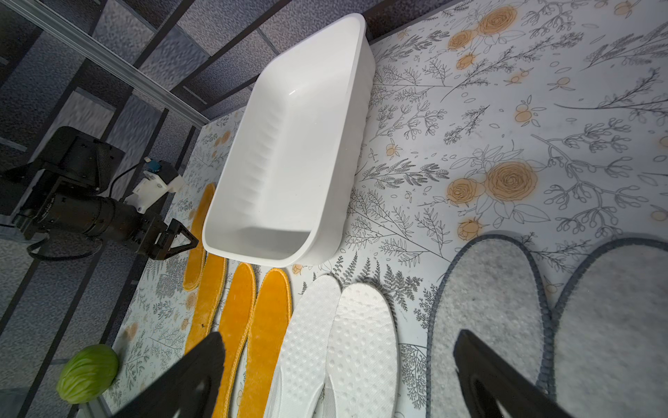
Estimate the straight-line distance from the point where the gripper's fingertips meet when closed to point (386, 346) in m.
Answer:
0.152

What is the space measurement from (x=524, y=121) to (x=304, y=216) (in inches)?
10.93

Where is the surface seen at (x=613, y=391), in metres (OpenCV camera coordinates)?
(0.167, 0.102, 0.141)

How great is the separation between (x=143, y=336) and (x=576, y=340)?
2.332 feet

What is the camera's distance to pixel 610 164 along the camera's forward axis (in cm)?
18.2

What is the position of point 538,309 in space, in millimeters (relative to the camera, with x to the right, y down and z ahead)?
(147, 68, 171)

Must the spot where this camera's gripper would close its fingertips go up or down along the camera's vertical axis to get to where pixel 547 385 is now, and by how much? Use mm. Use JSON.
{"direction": "down", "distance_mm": 59}

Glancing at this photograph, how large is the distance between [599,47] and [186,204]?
77.2cm

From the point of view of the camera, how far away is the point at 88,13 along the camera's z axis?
53.0 cm

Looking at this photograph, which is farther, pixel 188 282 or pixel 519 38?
pixel 188 282

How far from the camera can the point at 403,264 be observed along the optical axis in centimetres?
24.6

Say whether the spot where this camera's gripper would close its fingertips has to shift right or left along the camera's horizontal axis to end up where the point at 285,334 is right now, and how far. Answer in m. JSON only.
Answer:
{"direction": "left", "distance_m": 0.065}

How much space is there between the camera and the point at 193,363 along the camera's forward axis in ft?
0.258

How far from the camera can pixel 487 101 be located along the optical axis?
255 mm

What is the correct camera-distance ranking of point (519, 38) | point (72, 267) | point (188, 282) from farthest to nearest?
1. point (72, 267)
2. point (188, 282)
3. point (519, 38)

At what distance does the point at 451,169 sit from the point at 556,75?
0.123 m

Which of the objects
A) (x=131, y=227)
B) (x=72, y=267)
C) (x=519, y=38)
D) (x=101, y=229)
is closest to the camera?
(x=519, y=38)

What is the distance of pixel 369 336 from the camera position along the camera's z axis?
0.772 feet

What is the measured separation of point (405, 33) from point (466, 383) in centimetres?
42.9

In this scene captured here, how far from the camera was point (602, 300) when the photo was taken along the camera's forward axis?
0.155m

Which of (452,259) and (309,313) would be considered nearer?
(452,259)

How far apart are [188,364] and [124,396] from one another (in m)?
0.632

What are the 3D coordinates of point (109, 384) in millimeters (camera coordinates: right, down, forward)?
(-494, 350, 506)

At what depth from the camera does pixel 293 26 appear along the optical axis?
46.4 centimetres

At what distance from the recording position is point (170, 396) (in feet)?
0.225

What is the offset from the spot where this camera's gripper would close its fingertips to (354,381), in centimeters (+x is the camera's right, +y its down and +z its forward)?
(1.6, 10.5, 13.4)
